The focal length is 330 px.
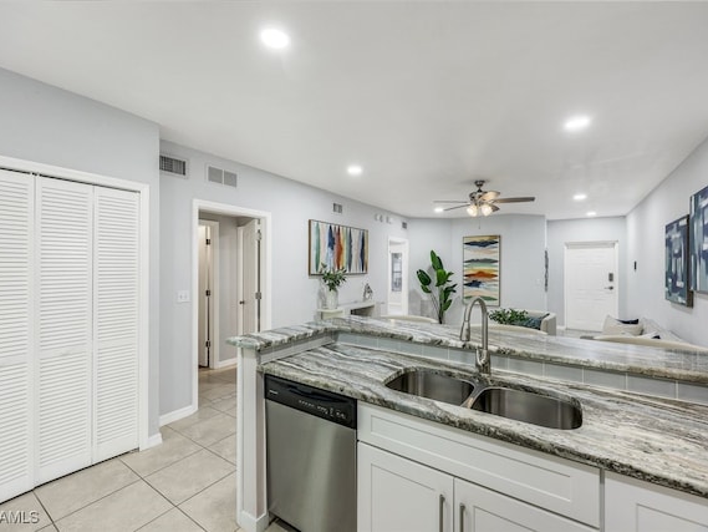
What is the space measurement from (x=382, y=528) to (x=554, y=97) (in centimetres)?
269

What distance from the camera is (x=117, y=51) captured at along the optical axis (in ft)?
5.99

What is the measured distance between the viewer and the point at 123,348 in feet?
8.18

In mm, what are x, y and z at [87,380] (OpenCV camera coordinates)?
(-1860, 798, 2311)

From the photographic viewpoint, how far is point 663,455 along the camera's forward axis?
981 mm

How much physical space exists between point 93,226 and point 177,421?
188 cm

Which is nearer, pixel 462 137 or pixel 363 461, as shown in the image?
pixel 363 461

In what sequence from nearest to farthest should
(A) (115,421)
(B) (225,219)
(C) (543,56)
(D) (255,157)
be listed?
(C) (543,56) < (A) (115,421) < (D) (255,157) < (B) (225,219)

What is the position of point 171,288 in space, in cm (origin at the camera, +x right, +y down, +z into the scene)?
(-171, 21, 311)

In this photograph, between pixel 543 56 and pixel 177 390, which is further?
pixel 177 390

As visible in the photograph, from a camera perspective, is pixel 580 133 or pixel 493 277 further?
pixel 493 277

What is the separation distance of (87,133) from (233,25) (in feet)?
4.80

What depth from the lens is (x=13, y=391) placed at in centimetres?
200

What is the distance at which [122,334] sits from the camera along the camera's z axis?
2.49 m

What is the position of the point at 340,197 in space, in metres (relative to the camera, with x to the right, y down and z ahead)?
(-0.23, -1.11, 5.42)

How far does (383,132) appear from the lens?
2.91 m

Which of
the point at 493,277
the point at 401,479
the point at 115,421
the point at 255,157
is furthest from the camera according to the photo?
the point at 493,277

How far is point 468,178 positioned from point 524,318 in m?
2.20

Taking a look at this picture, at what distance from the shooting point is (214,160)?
3485 millimetres

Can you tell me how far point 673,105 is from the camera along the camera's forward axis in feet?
7.74

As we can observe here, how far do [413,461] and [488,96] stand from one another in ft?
7.34

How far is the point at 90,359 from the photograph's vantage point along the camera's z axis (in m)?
2.32

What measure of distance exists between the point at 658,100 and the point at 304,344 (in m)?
2.88
